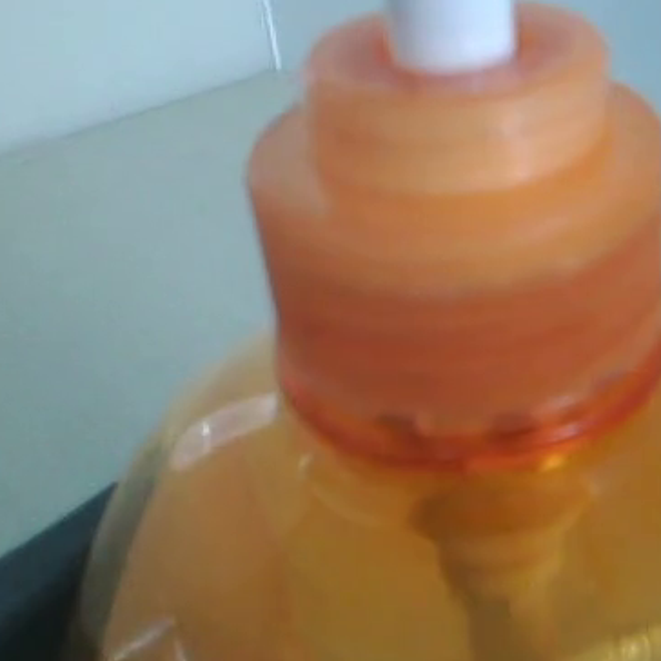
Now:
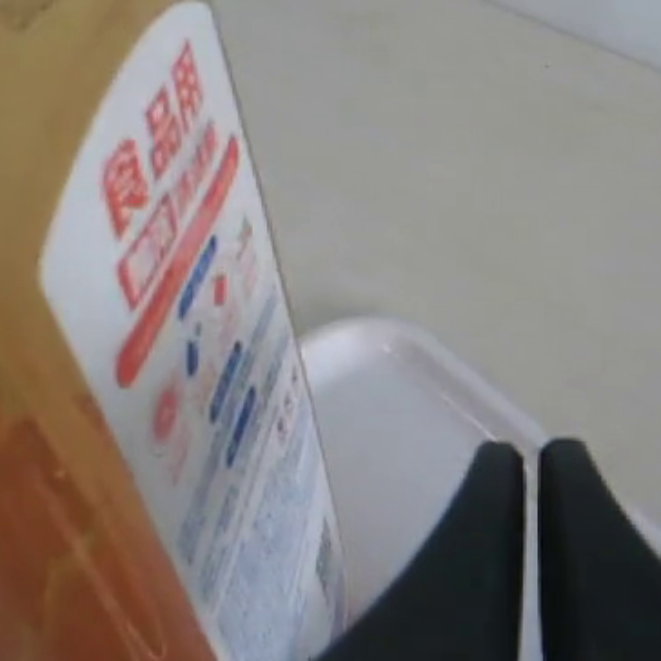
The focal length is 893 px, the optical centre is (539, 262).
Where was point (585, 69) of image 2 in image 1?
out of view
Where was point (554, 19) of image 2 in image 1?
out of view
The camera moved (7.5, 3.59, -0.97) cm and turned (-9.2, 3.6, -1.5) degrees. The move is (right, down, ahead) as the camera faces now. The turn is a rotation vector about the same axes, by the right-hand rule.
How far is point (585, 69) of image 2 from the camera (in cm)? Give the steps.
Match in image 1: out of view, so can't triangulate
Depth ≈ 53.3 cm
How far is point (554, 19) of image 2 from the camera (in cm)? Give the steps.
Match in image 1: out of view, so can't triangulate
Depth ≈ 57.2 cm
